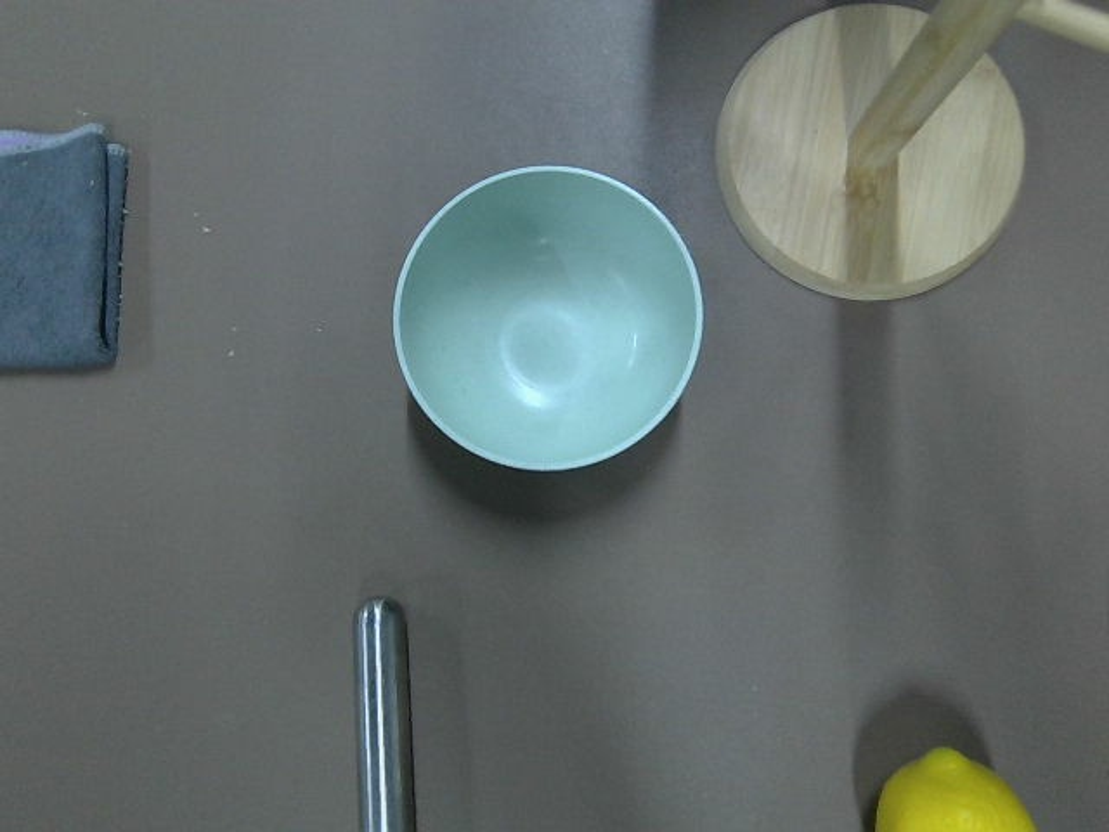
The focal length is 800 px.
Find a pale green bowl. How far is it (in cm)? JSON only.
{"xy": [548, 312], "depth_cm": 39.8}
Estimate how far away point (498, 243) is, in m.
0.380
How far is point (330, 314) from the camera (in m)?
0.411
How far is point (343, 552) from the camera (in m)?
0.396
